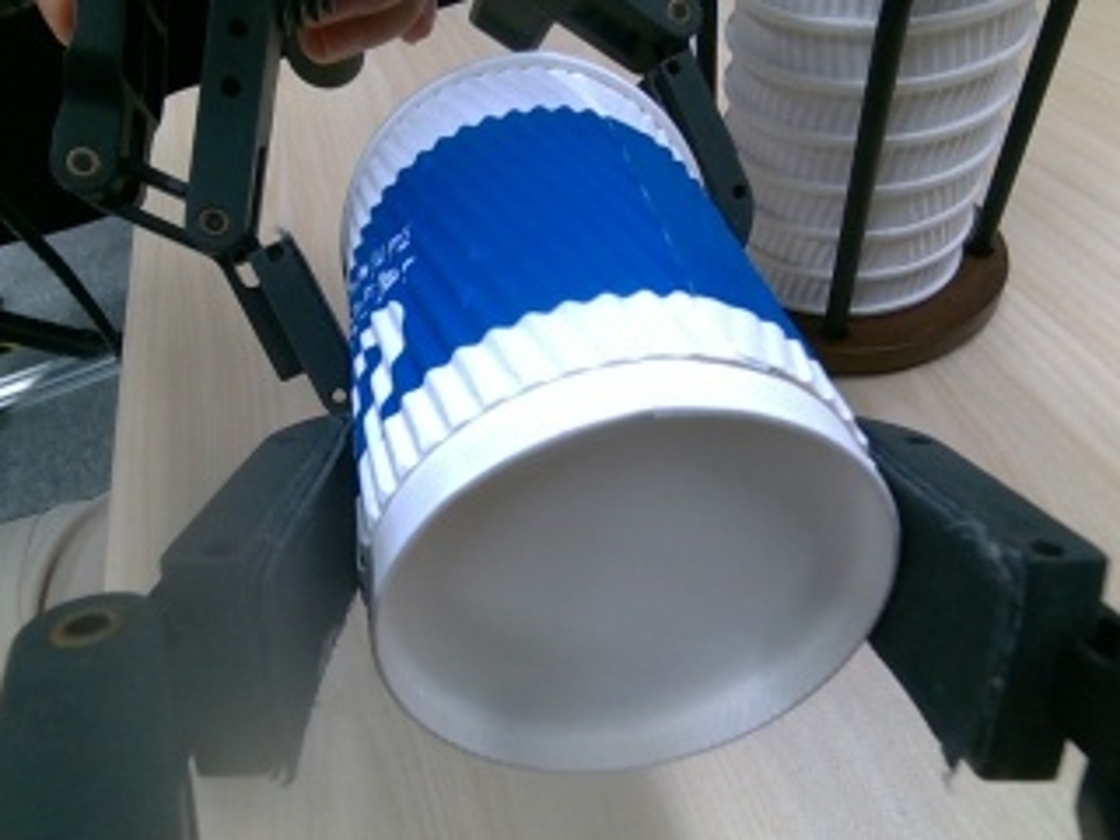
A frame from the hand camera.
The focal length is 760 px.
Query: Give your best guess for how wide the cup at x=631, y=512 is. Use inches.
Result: 1.8 in.
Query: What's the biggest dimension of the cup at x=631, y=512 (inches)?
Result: 4.0 in.
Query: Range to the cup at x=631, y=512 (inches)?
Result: 2.8 in.
